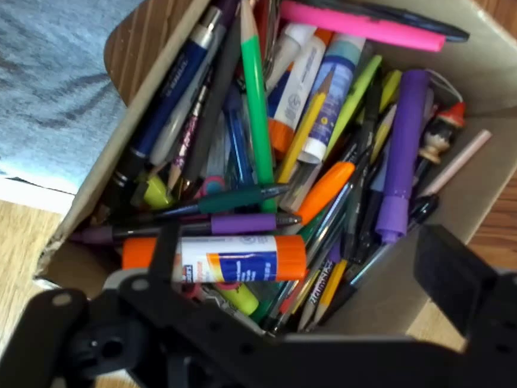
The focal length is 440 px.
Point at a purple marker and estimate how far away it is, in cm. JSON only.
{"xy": [406, 149], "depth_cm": 28.4}
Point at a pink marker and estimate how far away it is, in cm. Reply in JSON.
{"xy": [364, 25], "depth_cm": 23.1}
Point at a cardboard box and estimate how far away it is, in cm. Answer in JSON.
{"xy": [507, 77], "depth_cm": 25.9}
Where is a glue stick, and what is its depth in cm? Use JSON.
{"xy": [233, 258], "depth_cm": 24.8}
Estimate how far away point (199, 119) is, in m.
0.253
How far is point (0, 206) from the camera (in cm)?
120.9
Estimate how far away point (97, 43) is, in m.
0.733
